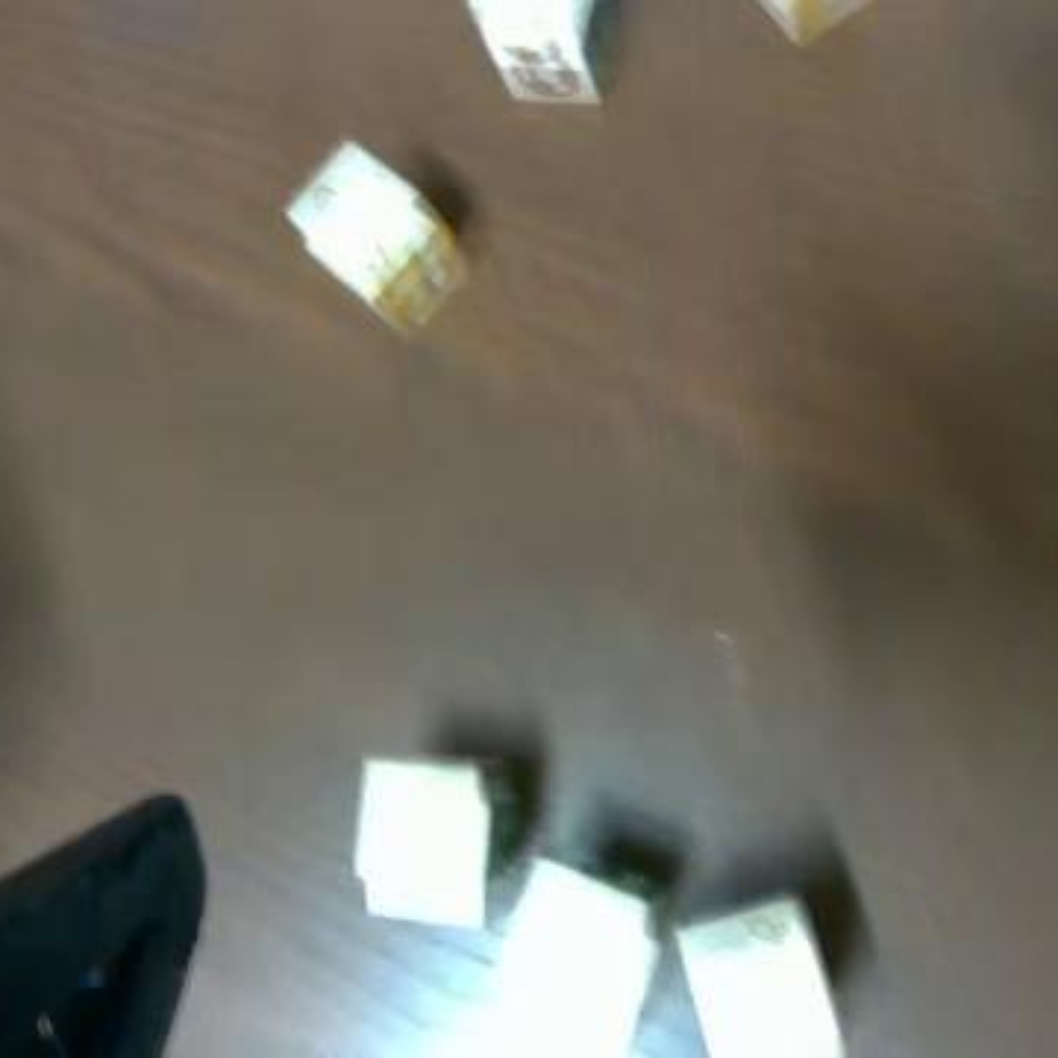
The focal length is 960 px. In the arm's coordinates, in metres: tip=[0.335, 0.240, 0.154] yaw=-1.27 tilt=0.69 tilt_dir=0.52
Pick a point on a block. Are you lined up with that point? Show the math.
Block: at (371, 230)
Where the gripper would land if it went straight down: (746, 803)
Gap right in the picture ≈ -0.099 m
Gap up in the picture ≈ 0.156 m
Picture right, in the arm's axes = (cos(yaw), sin(yaw)) = (cos(-1.27), sin(-1.27)) = (0.296, -0.955)
Picture up, in the arm's axes = (-sin(yaw), cos(yaw)) = (0.955, 0.296)
Move = gap right × picture right + gap up × picture up = -0.099 × (0.296, -0.955) + 0.156 × (0.955, 0.296) = (0.120, 0.141) m
Goal = tip + move = (0.335, 0.240) + (0.120, 0.141) = (0.455, 0.381) m
Distance to move = √(0.120² + 0.141²) = 0.185 m
Lined up (within 0.02 m)? 0.185 ≥ 0.02, so no
